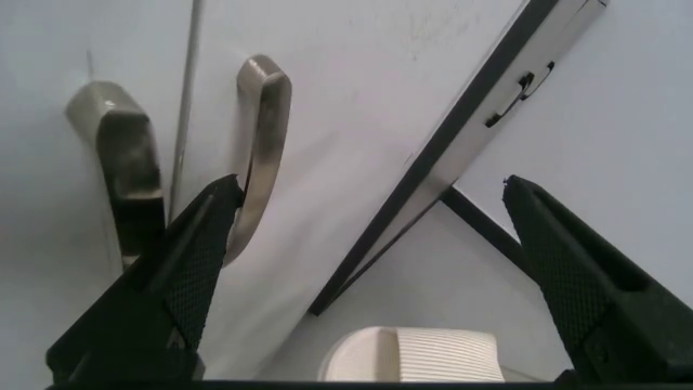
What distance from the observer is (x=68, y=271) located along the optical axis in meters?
0.12

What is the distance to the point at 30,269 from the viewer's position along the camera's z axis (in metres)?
0.11

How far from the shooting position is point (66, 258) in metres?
0.12

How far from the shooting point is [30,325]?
0.406ft

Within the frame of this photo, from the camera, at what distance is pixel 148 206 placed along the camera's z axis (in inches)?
4.01
